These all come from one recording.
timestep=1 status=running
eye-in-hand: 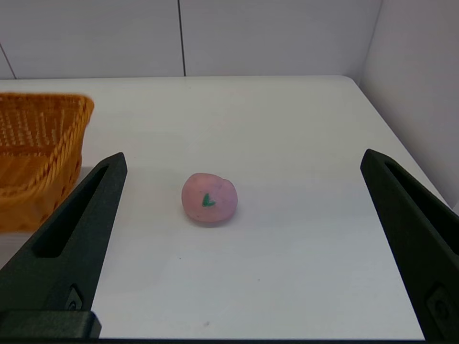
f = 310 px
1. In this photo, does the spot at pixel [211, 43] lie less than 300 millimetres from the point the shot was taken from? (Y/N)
N
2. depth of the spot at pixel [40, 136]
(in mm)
approx. 403 millimetres
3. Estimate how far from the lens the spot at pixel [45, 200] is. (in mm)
approx. 279 millimetres
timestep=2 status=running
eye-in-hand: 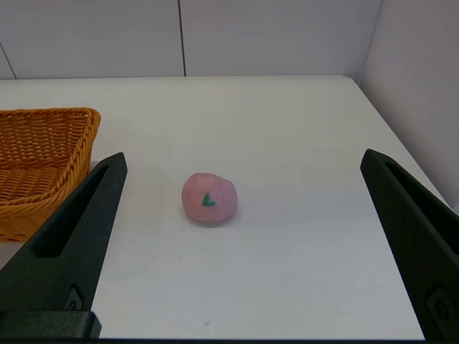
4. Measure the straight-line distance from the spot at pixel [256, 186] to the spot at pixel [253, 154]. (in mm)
approx. 66 millimetres
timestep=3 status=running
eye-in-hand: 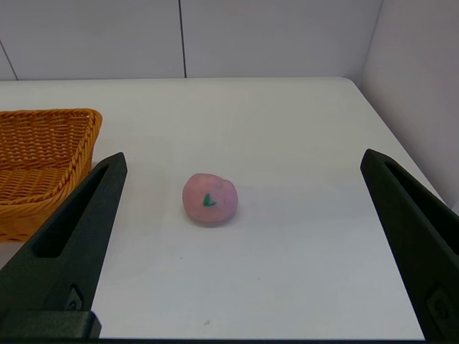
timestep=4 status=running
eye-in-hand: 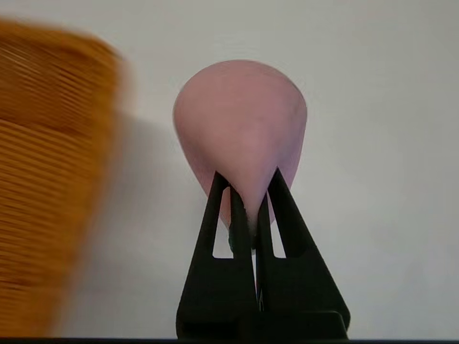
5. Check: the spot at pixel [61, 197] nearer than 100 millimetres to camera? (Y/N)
N
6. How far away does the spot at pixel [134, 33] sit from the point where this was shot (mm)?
approx. 288 millimetres
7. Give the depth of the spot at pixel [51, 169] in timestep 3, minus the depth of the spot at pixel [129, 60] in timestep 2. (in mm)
-205 millimetres
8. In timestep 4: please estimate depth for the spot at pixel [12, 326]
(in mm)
approx. 219 millimetres
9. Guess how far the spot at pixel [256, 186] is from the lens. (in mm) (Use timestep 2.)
approx. 390 millimetres
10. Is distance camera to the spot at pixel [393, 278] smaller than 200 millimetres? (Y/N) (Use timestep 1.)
N
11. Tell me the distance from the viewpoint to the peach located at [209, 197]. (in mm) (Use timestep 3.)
approx. 311 millimetres
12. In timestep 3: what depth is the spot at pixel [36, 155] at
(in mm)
approx. 412 millimetres
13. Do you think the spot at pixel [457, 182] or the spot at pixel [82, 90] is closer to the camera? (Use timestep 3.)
the spot at pixel [457, 182]
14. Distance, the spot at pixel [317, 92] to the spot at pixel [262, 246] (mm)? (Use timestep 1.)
approx. 370 millimetres
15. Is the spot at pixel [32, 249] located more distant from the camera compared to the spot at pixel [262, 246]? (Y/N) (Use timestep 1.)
N
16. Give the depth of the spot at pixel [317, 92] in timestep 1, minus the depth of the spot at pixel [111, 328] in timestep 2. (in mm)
327 millimetres
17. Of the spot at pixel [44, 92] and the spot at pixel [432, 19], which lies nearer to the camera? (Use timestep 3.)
the spot at pixel [432, 19]
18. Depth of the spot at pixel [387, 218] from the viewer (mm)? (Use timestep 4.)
approx. 257 millimetres
